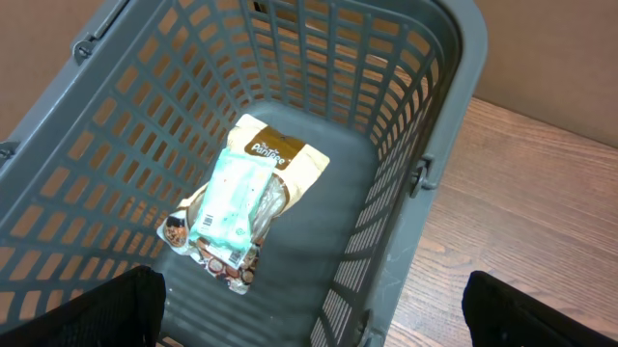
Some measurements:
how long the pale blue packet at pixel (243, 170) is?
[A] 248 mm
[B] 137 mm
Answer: B
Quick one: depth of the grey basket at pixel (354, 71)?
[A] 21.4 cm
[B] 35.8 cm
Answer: B
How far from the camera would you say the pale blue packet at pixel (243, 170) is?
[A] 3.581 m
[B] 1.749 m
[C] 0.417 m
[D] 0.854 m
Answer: C
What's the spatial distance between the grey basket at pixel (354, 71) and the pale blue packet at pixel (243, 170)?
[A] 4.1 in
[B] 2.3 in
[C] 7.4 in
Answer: C
